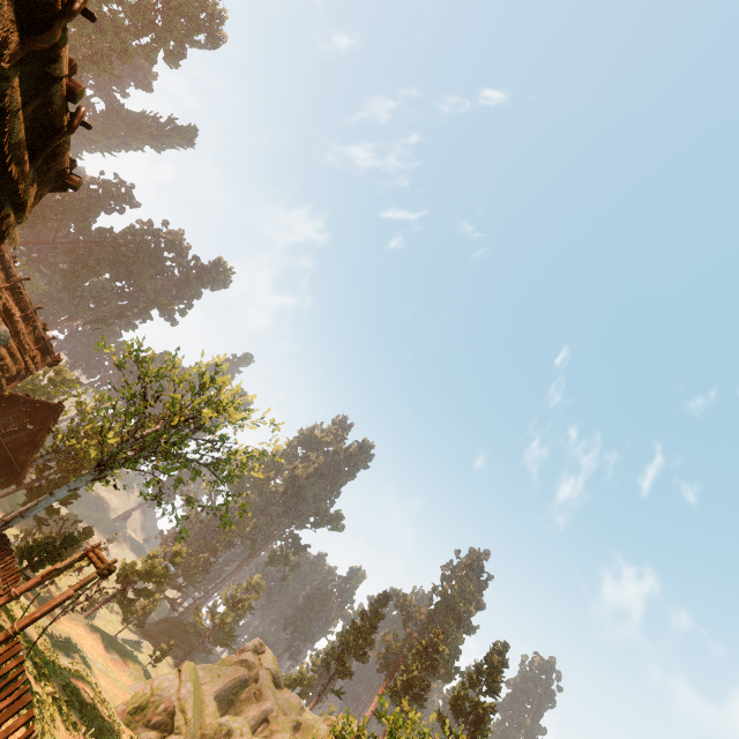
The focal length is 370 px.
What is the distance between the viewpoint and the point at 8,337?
19.9m

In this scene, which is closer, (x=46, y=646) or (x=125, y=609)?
(x=46, y=646)

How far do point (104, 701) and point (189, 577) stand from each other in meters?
45.5

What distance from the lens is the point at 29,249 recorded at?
69.2 meters

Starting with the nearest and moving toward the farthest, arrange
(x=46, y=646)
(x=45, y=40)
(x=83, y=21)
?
(x=45, y=40), (x=46, y=646), (x=83, y=21)

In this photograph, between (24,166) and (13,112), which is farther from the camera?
(24,166)

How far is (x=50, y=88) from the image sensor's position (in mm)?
5855

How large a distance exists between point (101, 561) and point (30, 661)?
678 cm

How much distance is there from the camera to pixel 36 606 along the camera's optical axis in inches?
1257

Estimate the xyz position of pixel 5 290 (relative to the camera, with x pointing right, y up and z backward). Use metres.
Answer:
(-19.97, 4.33, -20.25)

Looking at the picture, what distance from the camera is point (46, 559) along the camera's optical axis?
19469 millimetres

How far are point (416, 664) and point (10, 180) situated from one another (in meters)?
57.4

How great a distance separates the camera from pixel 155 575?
44344 mm

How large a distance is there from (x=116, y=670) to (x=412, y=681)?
3222 centimetres

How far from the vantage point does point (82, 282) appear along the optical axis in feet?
233

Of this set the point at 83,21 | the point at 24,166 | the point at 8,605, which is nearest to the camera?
the point at 24,166

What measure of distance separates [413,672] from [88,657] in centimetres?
3481

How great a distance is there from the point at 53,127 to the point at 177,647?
80393 mm

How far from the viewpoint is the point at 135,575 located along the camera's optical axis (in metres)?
43.5

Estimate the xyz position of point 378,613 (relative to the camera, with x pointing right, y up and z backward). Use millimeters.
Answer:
(1194, -33667, -50938)

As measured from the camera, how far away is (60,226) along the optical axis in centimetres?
6688

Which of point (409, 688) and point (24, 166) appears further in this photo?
point (409, 688)

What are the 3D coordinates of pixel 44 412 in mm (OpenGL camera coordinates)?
(-27023, -3600, -30719)
